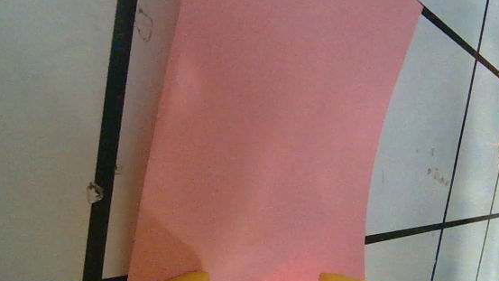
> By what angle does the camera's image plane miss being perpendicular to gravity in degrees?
41
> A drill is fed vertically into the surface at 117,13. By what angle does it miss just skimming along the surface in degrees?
90
